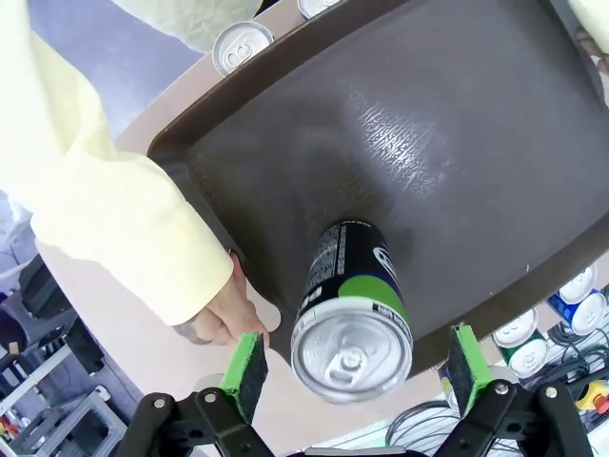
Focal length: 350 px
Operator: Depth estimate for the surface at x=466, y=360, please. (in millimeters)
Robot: approx. 103 millimeters
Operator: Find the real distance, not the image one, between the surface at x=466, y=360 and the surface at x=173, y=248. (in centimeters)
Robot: approx. 18.0 centimeters
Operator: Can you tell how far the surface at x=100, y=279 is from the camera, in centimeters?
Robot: approx. 49.6 centimeters
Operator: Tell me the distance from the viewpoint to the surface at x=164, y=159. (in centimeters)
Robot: approx. 25.5 centimeters
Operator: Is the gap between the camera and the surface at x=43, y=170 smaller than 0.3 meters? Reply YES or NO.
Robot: YES
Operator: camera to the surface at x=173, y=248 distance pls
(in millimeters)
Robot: approx. 212 millimeters
